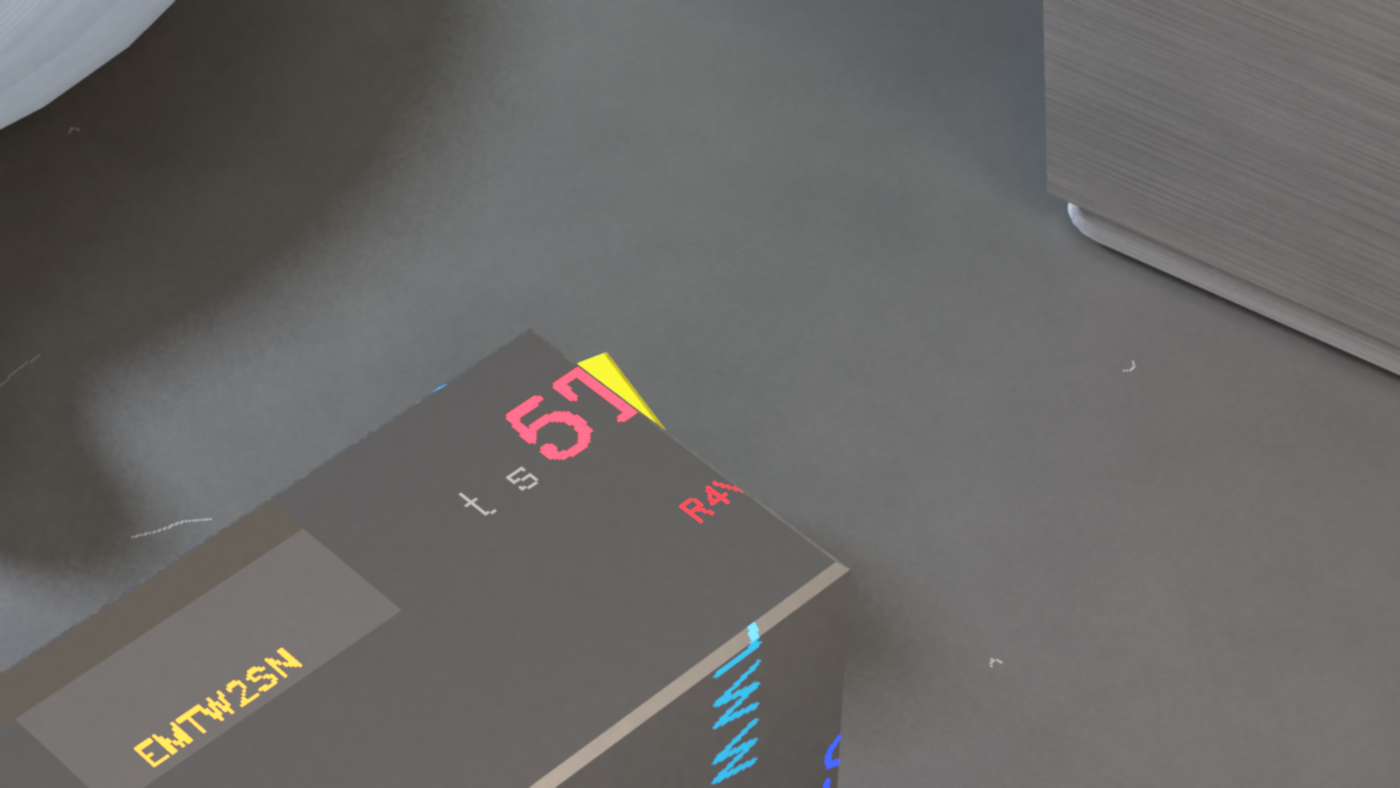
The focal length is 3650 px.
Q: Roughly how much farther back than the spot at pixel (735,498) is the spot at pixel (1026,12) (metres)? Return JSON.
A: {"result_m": 0.325}
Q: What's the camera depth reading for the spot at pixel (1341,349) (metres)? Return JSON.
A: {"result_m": 0.545}
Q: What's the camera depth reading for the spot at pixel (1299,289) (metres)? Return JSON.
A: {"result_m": 0.540}
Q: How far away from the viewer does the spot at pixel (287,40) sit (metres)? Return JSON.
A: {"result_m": 0.596}
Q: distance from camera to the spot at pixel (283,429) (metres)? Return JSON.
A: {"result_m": 0.534}
